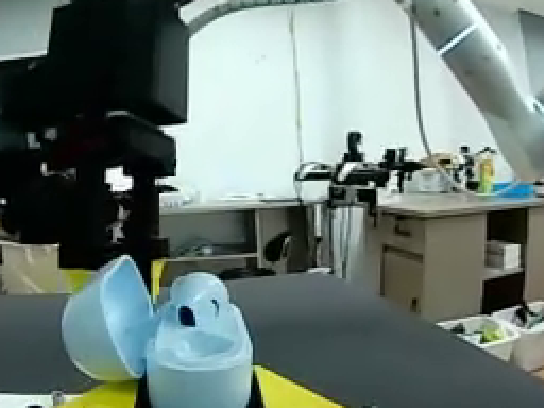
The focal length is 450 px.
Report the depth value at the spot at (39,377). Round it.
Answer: Approx. 0.36 m.
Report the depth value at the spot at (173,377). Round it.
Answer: Approx. 0.08 m.
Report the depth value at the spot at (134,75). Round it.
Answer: Approx. 0.21 m.
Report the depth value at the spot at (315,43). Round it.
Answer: Approx. 3.10 m.
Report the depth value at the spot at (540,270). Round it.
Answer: Approx. 2.02 m.
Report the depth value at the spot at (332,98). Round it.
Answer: Approx. 3.13 m.
